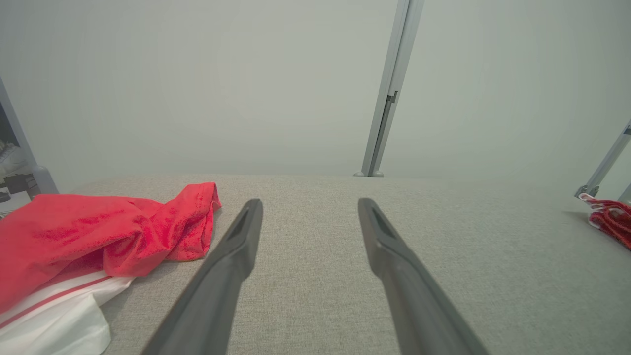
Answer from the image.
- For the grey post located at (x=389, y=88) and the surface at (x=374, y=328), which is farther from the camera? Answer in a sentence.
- The grey post located at (x=389, y=88) is the farther one.
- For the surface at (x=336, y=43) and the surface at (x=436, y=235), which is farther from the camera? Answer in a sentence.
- The surface at (x=336, y=43) is the farther one.
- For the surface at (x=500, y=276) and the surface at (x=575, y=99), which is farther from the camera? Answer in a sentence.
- The surface at (x=575, y=99) is the farther one.
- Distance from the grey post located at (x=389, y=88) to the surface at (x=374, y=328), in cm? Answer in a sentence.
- That's roughly 66.3 cm.
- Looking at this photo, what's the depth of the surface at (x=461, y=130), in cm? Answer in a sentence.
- I'd say 79.8 cm.
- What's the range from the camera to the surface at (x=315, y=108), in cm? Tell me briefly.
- 69.6 cm or so.
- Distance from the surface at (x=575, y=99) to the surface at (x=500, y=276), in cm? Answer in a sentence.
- It's about 93.5 cm.
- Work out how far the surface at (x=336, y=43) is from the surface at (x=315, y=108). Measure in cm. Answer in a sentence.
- I'd say 17.2 cm.
